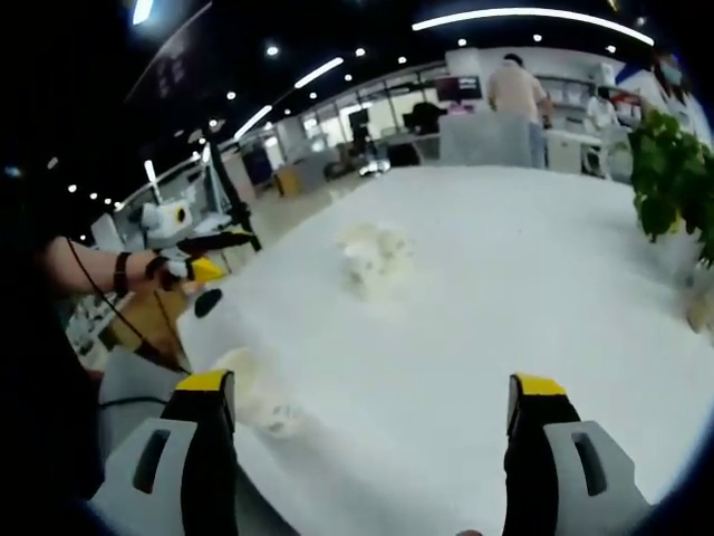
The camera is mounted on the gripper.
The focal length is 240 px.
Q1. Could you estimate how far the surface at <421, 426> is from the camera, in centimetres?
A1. About 19.6 centimetres from the camera.

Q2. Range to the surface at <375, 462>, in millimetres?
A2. The camera is 174 millimetres from the surface at <375, 462>.

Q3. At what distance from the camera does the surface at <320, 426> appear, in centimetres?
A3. The camera is 22.0 centimetres from the surface at <320, 426>.

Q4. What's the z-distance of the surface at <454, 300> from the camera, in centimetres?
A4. Approximately 32.5 centimetres.

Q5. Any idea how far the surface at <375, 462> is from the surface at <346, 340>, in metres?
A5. Straight line: 0.177 metres.

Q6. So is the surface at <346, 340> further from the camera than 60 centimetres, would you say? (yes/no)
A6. No.

